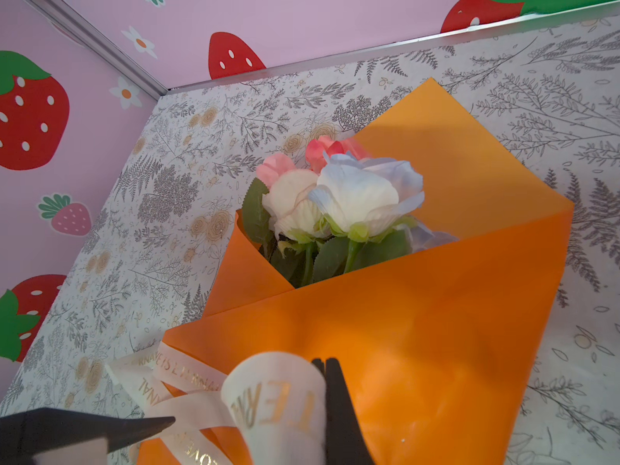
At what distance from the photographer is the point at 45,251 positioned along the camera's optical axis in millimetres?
562

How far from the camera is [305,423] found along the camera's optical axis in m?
0.066

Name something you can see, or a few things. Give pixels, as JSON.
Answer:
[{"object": "dark wedge", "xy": [78, 430]}]

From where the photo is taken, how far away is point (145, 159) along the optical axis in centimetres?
54.2

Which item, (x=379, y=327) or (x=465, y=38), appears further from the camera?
(x=465, y=38)

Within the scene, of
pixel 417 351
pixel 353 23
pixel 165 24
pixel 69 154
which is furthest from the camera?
pixel 69 154

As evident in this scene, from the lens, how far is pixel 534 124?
0.196 meters

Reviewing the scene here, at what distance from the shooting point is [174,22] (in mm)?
447

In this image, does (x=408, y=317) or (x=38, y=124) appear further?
(x=38, y=124)

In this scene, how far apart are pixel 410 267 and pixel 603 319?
0.118 meters

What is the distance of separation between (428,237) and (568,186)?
0.117 m

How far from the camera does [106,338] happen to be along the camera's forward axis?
15.84 inches

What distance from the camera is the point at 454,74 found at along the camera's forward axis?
24.8 centimetres

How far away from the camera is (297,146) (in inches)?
12.92

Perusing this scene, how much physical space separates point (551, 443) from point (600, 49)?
0.268 m

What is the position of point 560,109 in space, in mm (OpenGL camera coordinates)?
(197, 90, -190)

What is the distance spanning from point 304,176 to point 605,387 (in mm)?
220

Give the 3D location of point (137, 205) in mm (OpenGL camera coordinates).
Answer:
(-309, 45, -491)
